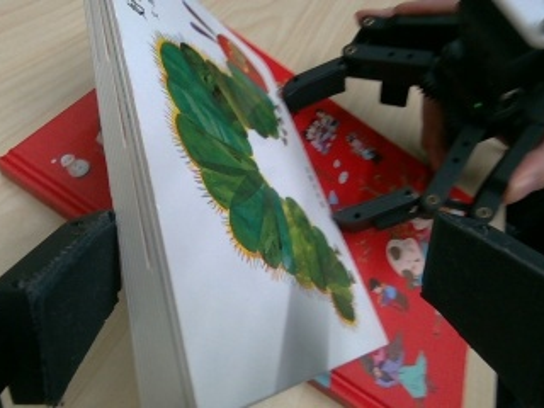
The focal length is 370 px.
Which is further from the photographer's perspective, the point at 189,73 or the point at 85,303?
the point at 189,73

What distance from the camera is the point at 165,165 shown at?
0.095 meters

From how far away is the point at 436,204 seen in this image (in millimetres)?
183

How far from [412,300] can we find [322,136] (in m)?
0.110

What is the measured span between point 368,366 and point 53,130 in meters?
0.186

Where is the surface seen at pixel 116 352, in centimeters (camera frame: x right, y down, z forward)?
(-6.3, 6.0, 14.3)

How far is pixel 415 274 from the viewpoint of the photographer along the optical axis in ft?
0.713

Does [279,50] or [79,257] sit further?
[279,50]

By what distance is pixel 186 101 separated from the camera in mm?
127

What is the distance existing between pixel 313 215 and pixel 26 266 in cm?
13.3

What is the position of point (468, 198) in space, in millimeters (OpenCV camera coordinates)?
(142, -4, 280)

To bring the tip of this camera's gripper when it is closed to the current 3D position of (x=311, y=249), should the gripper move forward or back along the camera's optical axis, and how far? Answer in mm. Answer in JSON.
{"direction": "forward", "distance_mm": 44}

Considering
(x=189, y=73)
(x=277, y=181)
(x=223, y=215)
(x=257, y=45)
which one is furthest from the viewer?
(x=257, y=45)

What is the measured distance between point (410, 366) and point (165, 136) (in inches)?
6.36

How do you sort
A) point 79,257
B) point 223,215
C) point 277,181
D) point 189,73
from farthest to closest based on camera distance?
point 277,181 > point 189,73 > point 223,215 > point 79,257

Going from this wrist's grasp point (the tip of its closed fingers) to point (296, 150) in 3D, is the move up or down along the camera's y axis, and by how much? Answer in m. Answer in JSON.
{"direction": "up", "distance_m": 0.036}

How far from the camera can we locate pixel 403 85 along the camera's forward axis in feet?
0.746

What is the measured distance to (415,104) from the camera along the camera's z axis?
1.079 feet

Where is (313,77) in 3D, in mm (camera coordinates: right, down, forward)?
(24, -74, 219)

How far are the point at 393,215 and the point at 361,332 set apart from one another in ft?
0.203

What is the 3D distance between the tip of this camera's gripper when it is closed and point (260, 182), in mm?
37

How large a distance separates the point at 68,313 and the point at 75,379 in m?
0.088

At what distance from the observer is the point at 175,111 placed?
4.66 inches

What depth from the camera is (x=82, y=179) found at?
16.0 cm

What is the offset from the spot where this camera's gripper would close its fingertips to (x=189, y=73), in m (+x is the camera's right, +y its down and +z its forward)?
(-0.032, -0.057, 0.026)

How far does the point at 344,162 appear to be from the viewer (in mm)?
237
